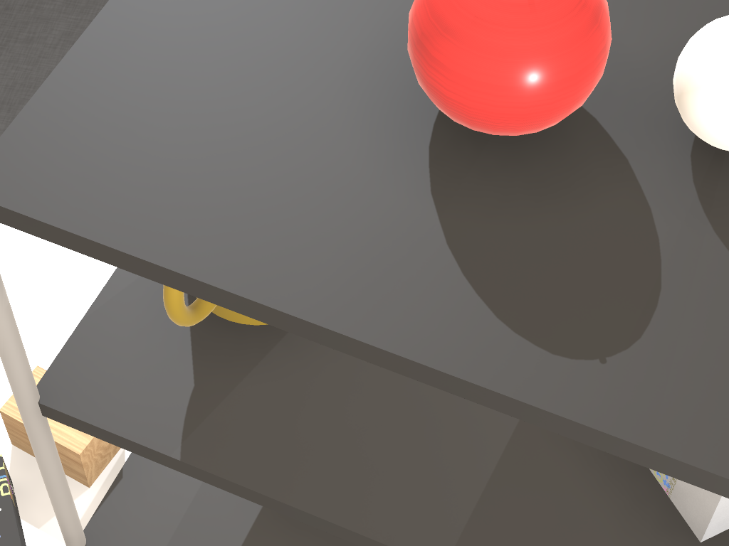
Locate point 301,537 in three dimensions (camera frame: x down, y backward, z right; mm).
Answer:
(157, -852, -37)

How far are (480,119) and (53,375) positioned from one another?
278mm

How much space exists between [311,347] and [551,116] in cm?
21.7

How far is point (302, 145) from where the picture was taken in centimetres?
60.3

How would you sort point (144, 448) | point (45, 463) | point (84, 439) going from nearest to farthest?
point (144, 448) < point (45, 463) < point (84, 439)

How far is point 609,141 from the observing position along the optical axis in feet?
1.99

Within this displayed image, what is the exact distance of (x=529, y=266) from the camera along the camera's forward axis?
0.57 meters

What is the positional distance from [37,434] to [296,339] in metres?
0.14

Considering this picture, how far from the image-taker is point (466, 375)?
0.54 m

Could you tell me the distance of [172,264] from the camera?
1.853 feet

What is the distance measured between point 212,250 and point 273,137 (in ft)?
0.21

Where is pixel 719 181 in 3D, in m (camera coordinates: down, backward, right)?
(-0.038, -0.594, 0.147)

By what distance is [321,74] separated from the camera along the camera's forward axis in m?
0.63

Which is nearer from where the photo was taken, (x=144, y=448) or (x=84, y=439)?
(x=144, y=448)

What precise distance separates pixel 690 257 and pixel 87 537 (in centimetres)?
43.7

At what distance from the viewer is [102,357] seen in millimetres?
732

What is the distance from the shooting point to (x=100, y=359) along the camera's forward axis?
2.399 ft

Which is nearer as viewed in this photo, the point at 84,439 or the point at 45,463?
the point at 45,463

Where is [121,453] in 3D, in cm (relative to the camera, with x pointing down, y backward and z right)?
(11.3, -89.8, -15.2)

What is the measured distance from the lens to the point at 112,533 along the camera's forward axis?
2.794 ft

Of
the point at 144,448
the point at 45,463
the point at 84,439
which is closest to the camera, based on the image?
the point at 144,448
